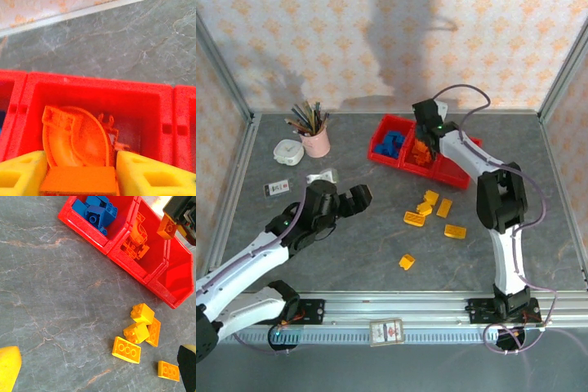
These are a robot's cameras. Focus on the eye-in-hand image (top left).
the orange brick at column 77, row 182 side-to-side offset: 2 mm left
